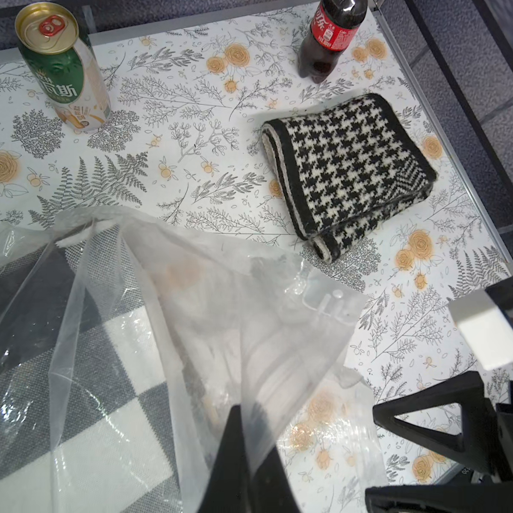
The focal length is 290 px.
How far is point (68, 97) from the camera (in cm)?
31.0
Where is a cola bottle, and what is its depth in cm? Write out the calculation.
Pixel: (328, 27)
Endpoints: (310, 28), (348, 45)
Span in pixels = sqrt((348 - 310)^2 + (45 - 28)^2) = 42 px
True span ≈ 5.7 cm
Distance from the camera = focal length * true span / span in pixels = 290 * 5.7 / 42 = 39.4 cm
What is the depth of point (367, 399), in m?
0.384
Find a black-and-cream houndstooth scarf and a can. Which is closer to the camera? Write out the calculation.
Black-and-cream houndstooth scarf: at (353, 172), depth ≈ 39.7 cm
Can: at (54, 41), depth ≈ 27.0 cm
Compare the depths: 27.0 < 39.7
Closer to the camera: can
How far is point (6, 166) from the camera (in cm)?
34.6
